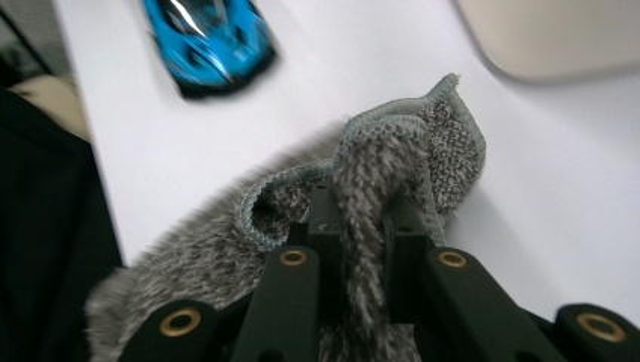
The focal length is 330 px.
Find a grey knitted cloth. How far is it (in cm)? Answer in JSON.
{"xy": [408, 148], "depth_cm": 8.8}
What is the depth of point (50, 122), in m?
0.299
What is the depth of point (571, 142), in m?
0.176
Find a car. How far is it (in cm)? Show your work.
Position in the image: (212, 36)
Endpoints: (159, 52), (266, 25)
Size in pixels = √((266 − 159)² + (52 − 25)²) = 110 px
Real size ≈ 6.7 cm
Depth = focal length × real size / size in pixels = 330 × 6.7 / 110 = 20.1 cm
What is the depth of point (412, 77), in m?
0.201
